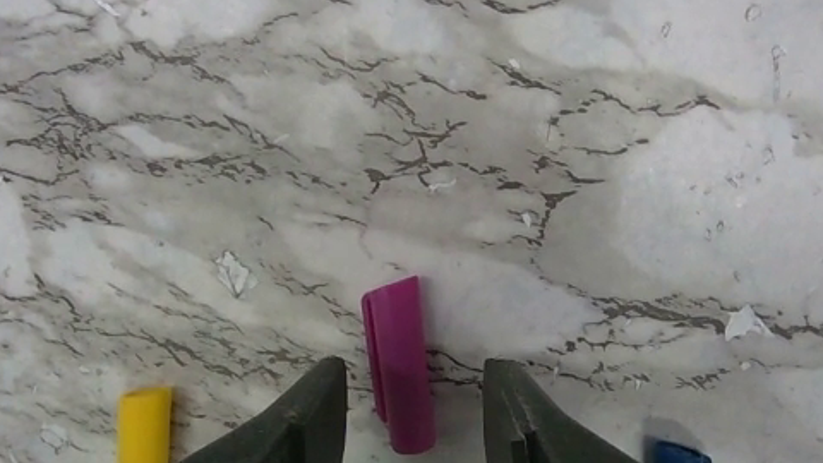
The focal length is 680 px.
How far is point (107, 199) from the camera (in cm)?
16.6
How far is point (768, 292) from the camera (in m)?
0.156
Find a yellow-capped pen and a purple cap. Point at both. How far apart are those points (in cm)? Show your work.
Yellow-capped pen: pixel (143, 408), depth ≈ 16.5 cm
Purple cap: pixel (391, 309), depth ≈ 15.4 cm
Offset in the image plane ≈ 6.7 cm
Depth offset = 16.5 - 15.4 = 1.1 cm
Distance = √(offset in the image plane² + depth offset²) = √(6.7² + 1.1²) = 6.8 cm
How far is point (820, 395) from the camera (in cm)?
15.8
